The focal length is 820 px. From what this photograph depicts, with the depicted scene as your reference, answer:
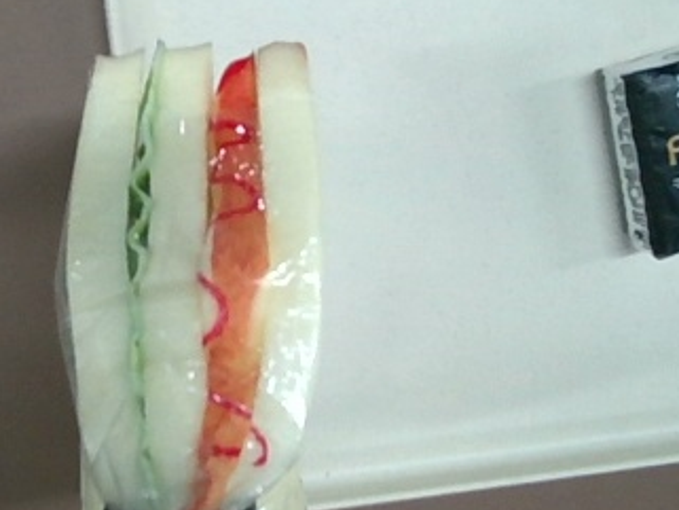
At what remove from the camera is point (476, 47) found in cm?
32.3

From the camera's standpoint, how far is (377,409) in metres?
0.35

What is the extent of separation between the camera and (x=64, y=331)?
14.2 cm

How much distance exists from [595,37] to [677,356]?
14.5 cm

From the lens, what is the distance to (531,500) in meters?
0.38

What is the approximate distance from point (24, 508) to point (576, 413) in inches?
9.37

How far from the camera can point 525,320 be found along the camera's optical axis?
355mm

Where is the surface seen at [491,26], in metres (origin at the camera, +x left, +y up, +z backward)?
(-0.060, 0.090, -0.322)

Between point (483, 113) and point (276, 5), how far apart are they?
0.09 meters

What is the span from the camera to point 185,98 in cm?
15.8

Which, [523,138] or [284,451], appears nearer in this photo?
[284,451]

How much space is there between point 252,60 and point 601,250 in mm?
230

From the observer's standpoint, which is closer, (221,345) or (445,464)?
(221,345)

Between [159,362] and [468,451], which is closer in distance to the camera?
[159,362]

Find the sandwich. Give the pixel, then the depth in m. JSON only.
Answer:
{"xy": [197, 282], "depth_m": 0.142}

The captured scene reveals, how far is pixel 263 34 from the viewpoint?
30.8 centimetres

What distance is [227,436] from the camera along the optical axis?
0.14 meters

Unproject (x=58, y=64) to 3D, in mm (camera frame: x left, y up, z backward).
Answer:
(106, 72, -299)
